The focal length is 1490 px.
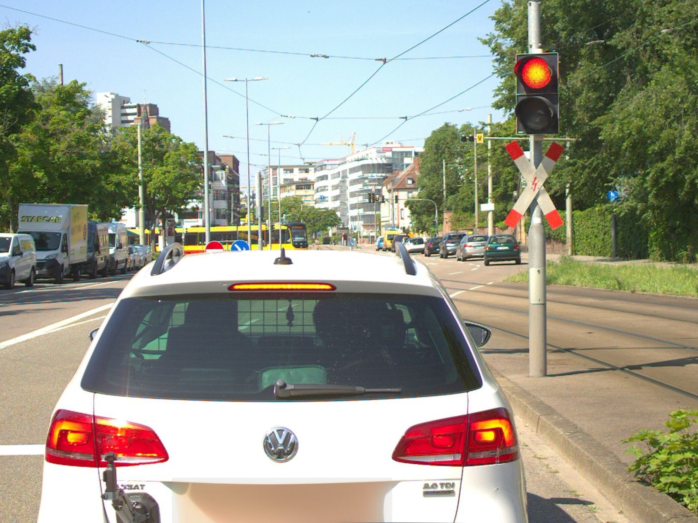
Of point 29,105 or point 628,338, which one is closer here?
point 628,338

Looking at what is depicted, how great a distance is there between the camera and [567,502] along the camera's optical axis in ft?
27.8

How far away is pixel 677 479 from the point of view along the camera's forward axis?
7944mm

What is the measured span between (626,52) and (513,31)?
5.06 m

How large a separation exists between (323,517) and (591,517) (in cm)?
358

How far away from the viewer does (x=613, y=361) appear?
15.9 m

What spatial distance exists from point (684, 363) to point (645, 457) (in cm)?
771

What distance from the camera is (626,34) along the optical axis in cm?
6333

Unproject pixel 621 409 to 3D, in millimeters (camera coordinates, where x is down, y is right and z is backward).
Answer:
(1129, 2104, -11567)

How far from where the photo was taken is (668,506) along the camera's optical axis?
7698 millimetres

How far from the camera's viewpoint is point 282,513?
4723 mm

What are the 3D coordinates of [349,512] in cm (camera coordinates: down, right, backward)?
(79, 0, -472)

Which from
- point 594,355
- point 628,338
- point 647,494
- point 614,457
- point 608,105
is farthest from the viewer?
point 608,105

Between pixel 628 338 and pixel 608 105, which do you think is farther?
pixel 608 105

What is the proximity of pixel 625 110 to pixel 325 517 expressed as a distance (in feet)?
171

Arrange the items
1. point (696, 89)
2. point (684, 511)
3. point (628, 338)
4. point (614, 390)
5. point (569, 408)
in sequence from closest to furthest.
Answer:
point (684, 511)
point (569, 408)
point (614, 390)
point (628, 338)
point (696, 89)

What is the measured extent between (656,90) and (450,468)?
5220 centimetres

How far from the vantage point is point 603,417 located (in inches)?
433

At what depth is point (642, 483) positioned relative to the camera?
832 cm

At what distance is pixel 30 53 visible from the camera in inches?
2195

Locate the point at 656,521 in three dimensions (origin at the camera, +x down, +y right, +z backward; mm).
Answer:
(1324, 1574, -7677)

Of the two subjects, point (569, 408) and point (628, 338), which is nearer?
point (569, 408)

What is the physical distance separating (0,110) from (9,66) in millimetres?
1716
